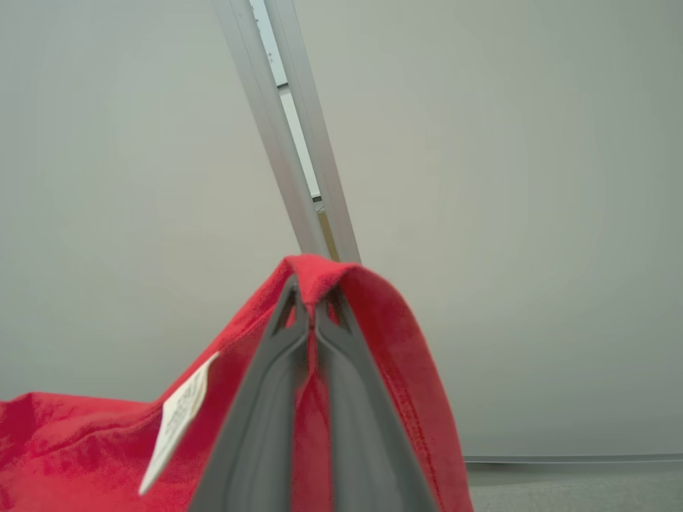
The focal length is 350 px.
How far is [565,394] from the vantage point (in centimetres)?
58.7

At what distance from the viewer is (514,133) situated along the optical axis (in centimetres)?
43.5

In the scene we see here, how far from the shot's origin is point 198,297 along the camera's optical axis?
22.37 inches

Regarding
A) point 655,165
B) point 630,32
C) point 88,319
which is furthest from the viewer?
point 88,319

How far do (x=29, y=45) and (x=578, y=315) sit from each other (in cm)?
85.8

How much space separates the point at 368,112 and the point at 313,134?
0.074 meters

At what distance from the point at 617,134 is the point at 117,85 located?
62.6cm

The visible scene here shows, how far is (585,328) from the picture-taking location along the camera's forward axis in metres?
0.536

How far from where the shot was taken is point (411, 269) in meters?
0.521

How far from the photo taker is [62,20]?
1.358 feet

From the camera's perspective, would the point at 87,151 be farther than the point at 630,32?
Yes

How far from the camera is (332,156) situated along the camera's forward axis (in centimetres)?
46.6

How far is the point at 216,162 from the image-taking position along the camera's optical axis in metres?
0.476

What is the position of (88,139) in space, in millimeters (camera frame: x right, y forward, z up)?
(-371, 473, 173)

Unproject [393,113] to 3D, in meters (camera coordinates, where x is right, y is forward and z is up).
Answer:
(0.063, 0.437, 0.174)

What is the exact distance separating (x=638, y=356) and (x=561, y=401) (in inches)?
4.98

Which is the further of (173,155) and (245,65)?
(173,155)

